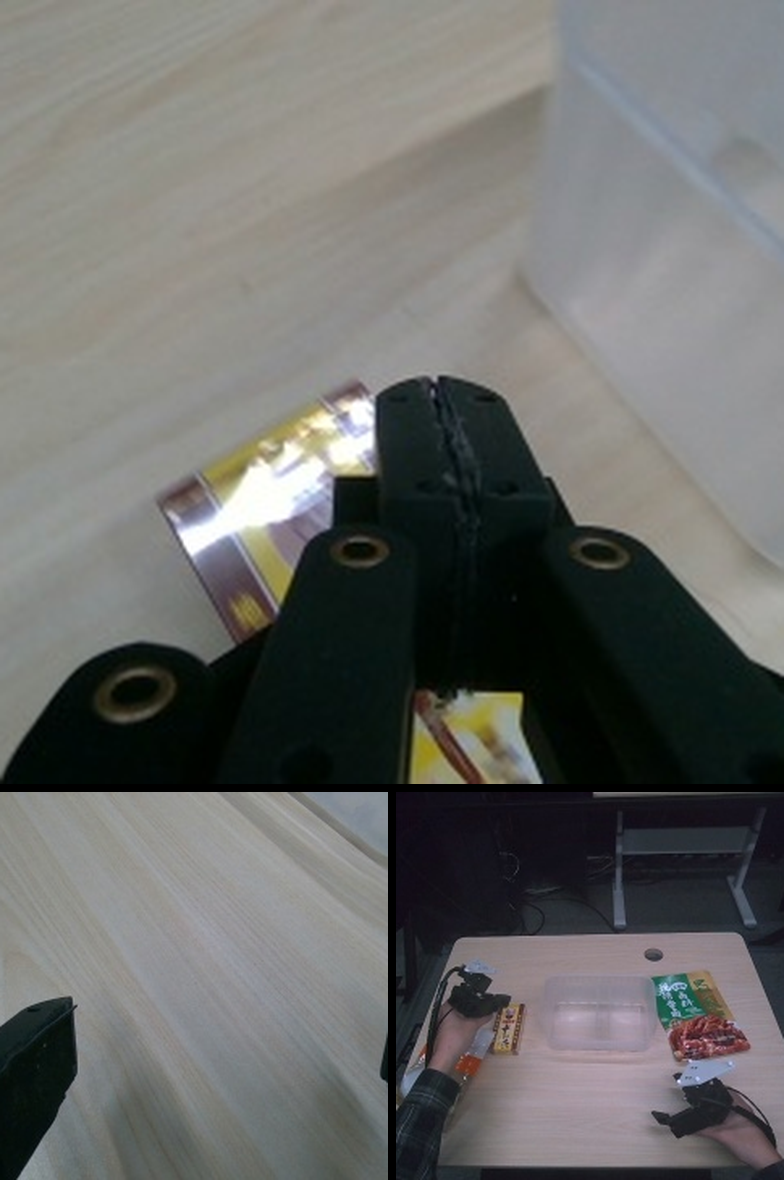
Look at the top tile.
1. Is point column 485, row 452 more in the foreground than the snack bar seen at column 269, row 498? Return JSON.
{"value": true}
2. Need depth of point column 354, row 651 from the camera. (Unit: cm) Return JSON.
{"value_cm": 5.9}
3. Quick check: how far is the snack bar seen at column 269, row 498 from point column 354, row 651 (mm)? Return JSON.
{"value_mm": 140}
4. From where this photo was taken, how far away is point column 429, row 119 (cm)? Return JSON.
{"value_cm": 25.7}
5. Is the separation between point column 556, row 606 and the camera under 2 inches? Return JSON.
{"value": false}
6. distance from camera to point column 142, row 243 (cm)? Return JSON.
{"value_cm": 23.1}
